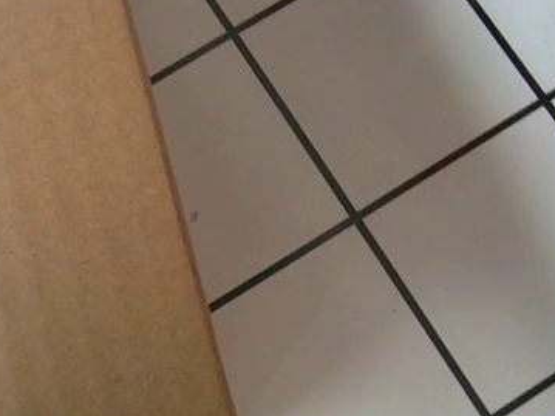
Find the depth of pixel 297,212. Use cm. Answer: Roughly 26.7 centimetres from the viewpoint.
how about pixel 430,158, is it farther than 16 centimetres from the camera
Return a boolean. Answer: True
which one closer to camera, pixel 263,289 or pixel 129,153? Answer: Pixel 129,153 is the nearer one.
Less than 20 centimetres between the lens and pixel 217,76? Return a boolean. Answer: False
Is pixel 393,215 less than 50 centimetres out from the lens? Return a boolean. Answer: True
Pixel 297,212 is how far from pixel 393,215? Use cm. Answer: That's roughly 4.1 centimetres.
Estimate the camera's range to pixel 419,220. Use cm. Answer: Its depth is about 27.2 centimetres.
